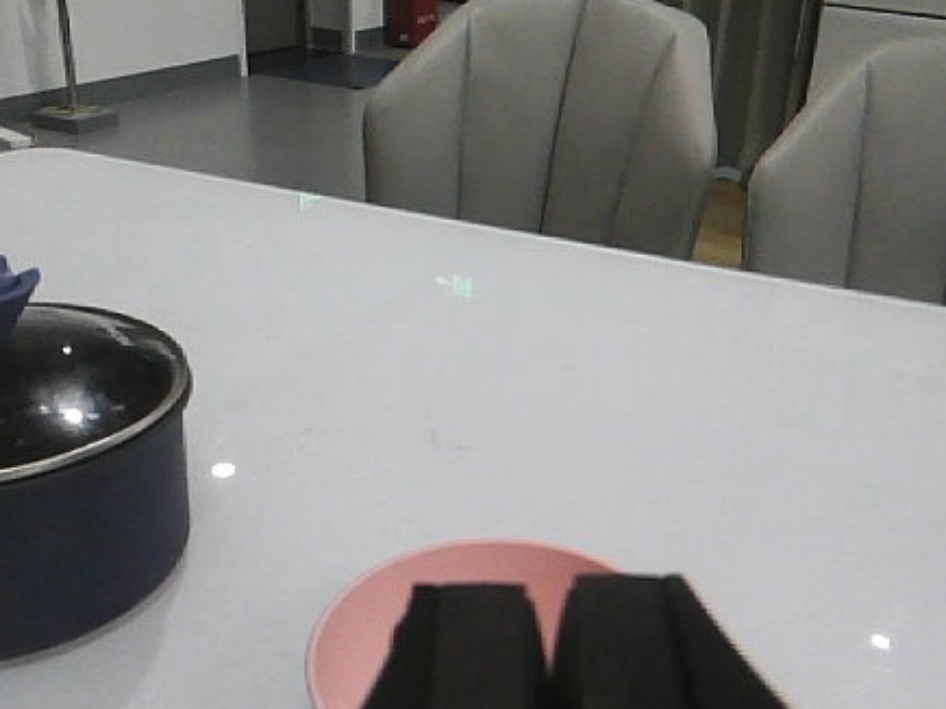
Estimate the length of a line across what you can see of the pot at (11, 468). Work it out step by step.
True span ~ 16.2 cm
Edges: (13, 275), (13, 655)
Span in the image = 655 - 275 = 380 px
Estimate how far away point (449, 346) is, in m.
0.75
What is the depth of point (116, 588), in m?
0.45
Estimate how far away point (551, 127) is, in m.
1.40
